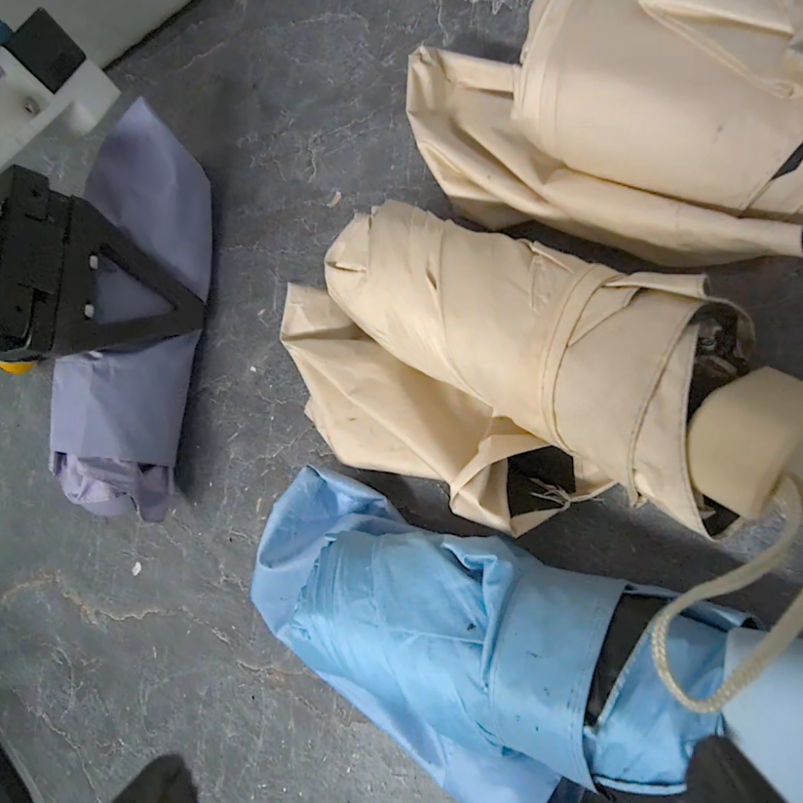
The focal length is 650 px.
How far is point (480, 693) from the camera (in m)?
0.202
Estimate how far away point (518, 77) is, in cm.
22.6
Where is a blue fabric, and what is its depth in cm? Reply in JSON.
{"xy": [439, 626], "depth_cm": 21.0}
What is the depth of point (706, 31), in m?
0.192
